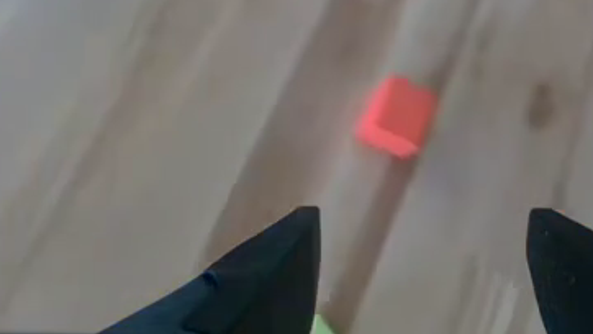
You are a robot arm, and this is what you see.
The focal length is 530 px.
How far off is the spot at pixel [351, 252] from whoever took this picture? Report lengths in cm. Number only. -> 29.1
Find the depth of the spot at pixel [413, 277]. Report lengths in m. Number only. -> 0.294
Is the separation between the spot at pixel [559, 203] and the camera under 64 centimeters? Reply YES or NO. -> YES.
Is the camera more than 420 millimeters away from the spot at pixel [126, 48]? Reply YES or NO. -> NO.
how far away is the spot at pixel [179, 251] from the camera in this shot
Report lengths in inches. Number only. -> 11.0
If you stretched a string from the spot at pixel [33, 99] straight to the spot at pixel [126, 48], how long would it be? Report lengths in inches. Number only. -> 2.0
